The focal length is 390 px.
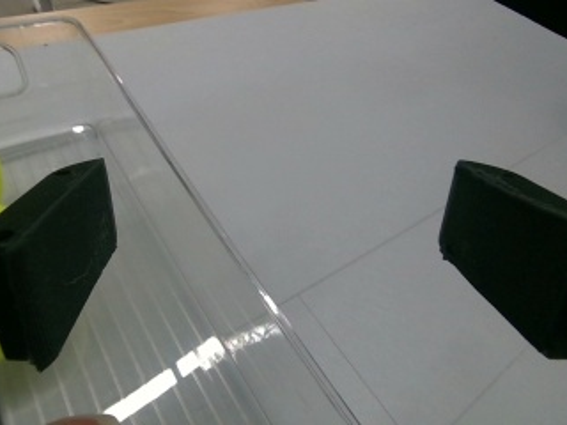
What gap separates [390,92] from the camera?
0.367 meters

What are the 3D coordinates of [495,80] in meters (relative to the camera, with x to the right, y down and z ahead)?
(0.225, -0.141, 0.426)

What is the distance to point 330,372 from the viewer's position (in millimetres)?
188

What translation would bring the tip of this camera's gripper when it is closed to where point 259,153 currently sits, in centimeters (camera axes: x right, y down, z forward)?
(-1.4, -3.8, 16.8)

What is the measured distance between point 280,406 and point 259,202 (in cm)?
12.0

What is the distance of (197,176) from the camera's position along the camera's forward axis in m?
0.249

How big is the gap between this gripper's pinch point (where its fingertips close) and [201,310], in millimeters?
107

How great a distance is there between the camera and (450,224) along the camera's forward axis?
9.4cm

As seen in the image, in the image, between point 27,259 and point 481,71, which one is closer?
point 27,259

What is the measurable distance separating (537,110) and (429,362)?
32.2 cm

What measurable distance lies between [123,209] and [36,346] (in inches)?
6.53

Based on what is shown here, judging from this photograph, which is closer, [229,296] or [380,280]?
[229,296]

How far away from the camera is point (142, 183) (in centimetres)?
23.6

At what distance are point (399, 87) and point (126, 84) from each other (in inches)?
9.80

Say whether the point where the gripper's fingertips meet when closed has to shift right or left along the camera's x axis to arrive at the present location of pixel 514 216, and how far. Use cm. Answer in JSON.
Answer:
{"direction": "right", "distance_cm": 4.9}

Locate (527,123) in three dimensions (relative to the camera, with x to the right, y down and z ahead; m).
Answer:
(0.230, -0.085, 0.382)

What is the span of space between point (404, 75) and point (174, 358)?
1.134 ft

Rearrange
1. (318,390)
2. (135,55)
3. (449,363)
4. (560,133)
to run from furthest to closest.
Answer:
(560,133), (135,55), (449,363), (318,390)

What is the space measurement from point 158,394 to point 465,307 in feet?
0.573

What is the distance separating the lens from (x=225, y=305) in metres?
0.197

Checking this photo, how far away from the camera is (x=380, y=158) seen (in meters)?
0.301

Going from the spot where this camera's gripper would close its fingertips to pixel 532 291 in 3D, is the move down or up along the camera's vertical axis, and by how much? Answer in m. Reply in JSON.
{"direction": "down", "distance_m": 0.019}

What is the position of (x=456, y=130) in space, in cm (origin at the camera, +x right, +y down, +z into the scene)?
(15.1, -7.2, 34.9)

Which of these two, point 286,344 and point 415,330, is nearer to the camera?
point 286,344

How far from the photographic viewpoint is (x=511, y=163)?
1.096 ft

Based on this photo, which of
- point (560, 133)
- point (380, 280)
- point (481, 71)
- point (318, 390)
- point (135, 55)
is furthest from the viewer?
point (481, 71)

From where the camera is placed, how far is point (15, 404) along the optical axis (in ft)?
0.487
